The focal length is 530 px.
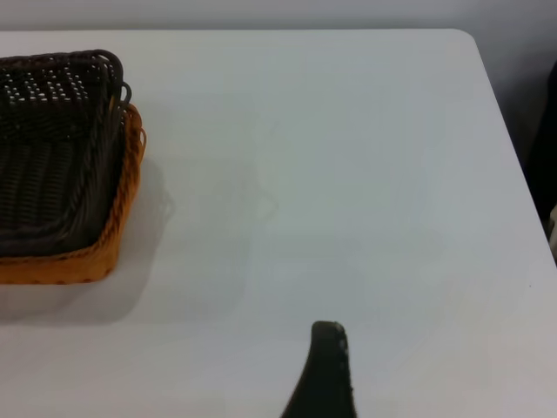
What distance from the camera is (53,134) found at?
1.876ft

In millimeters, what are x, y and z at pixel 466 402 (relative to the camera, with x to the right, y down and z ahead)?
(165, 162, 458)

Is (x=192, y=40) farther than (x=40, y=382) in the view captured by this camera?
Yes

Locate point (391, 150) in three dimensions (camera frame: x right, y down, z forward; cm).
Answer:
(13.6, -7.3, 61.3)

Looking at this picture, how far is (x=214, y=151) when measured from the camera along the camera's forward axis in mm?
606

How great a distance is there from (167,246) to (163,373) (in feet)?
0.421

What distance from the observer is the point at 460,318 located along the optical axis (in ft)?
1.641

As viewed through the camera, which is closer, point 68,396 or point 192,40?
point 68,396

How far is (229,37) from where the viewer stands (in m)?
0.716

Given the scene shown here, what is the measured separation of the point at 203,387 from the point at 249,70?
15.81 inches

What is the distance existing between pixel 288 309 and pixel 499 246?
0.744ft

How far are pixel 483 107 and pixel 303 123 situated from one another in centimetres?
22.3

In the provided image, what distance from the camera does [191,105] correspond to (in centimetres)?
64.5

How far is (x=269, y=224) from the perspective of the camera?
554 millimetres

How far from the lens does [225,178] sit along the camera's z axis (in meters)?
0.585

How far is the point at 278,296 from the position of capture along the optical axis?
509 mm

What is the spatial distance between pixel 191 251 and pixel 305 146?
7.25 inches

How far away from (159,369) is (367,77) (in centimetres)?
43.5

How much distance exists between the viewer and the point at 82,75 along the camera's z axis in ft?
1.740

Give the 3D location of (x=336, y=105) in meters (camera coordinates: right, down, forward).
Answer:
(0.077, -0.132, 0.650)

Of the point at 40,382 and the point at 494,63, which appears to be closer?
the point at 40,382
